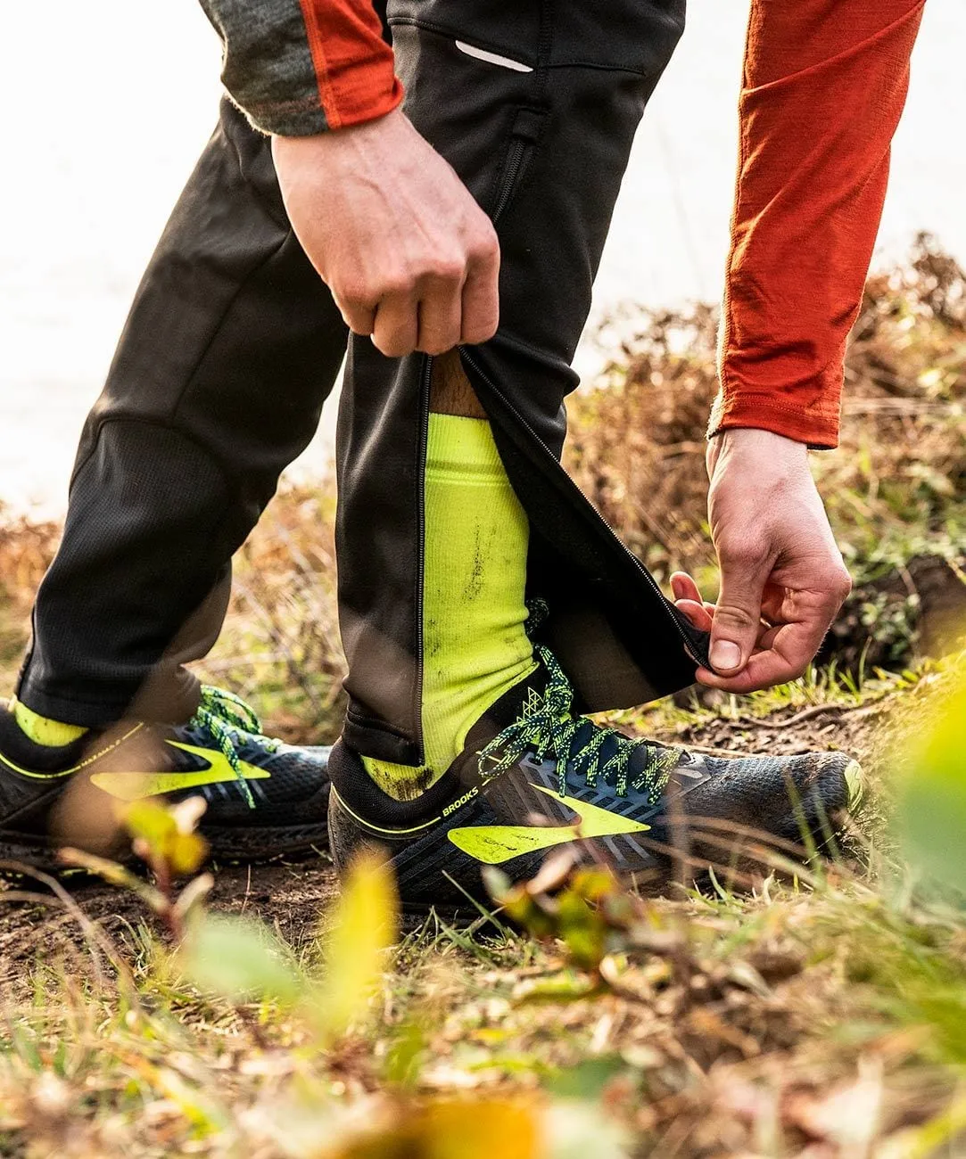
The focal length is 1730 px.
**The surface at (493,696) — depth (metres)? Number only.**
0.979

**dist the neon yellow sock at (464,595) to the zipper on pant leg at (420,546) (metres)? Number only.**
0.042

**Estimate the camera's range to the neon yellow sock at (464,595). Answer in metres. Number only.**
0.972

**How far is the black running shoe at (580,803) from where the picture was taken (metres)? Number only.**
0.965

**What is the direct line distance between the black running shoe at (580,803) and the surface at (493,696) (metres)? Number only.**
0.077

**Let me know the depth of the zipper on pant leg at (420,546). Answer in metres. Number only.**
0.950

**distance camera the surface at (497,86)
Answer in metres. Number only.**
0.915

